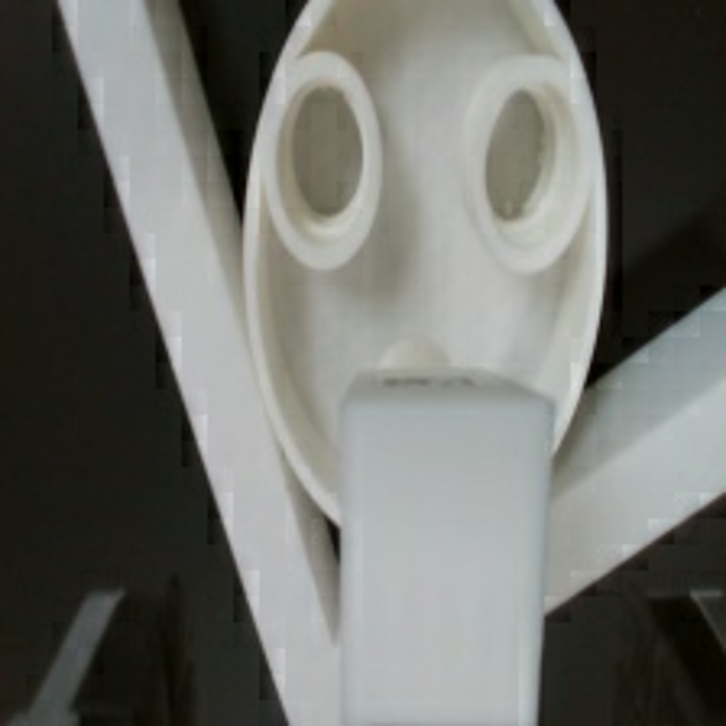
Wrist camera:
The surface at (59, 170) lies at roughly 16.7 cm from the camera.
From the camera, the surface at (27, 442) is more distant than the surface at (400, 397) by 9.5 cm.
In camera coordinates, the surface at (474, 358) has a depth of 17.2 cm.
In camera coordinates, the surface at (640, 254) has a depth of 17.5 cm.
